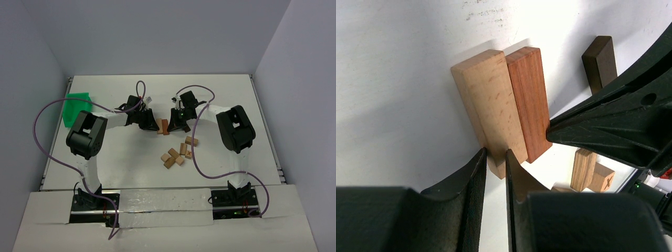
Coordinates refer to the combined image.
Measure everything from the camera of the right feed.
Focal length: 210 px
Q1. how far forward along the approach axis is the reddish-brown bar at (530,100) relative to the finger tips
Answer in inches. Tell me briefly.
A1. Roughly 1.1 inches ahead of the tips.

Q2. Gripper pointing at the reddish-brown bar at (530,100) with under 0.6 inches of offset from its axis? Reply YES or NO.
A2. NO.

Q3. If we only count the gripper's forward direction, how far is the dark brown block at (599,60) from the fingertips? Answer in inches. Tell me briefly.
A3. Around 3.4 inches to go.

